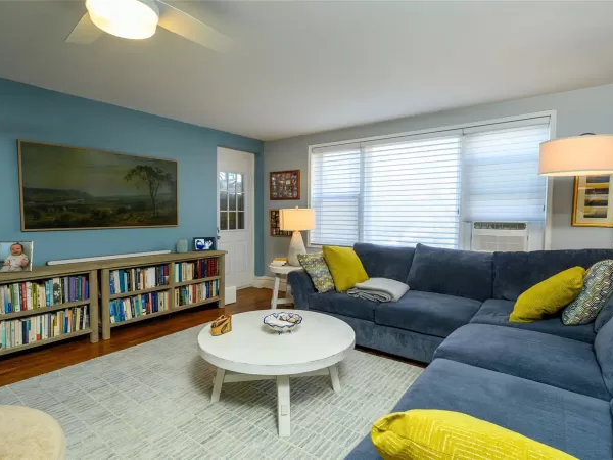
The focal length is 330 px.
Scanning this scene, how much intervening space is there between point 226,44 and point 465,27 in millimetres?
1432

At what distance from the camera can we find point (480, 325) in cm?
225

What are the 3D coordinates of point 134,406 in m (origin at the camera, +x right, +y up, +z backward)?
(-1.07, -1.09, -2.03)

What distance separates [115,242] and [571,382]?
12.9 feet

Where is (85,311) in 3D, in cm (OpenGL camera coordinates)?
(-207, -76, -304)

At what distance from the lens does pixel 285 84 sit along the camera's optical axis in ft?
9.49

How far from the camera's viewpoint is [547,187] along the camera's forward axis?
3.23m

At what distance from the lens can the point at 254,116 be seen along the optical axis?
12.6ft

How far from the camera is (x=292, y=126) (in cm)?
430

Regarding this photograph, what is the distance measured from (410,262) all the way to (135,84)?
3121 millimetres

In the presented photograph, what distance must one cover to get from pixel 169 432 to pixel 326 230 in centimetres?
332

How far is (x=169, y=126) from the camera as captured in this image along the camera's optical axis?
4.01 metres

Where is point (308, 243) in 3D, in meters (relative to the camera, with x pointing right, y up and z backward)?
(0.02, -0.20, -4.90)

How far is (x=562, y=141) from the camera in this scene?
2.30 metres

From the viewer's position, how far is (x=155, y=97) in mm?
3254

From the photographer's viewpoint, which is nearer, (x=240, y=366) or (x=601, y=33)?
(x=240, y=366)

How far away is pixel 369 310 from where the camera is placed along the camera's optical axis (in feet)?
9.53

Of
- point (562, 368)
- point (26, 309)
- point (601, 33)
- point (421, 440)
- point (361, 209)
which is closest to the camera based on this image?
point (421, 440)

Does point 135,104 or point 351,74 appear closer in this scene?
point 351,74

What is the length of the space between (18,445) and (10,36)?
2453mm

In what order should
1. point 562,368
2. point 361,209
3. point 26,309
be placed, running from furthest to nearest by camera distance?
point 361,209, point 26,309, point 562,368

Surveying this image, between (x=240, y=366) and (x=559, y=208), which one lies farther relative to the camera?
(x=559, y=208)

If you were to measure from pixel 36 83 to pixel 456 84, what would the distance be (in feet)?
12.2
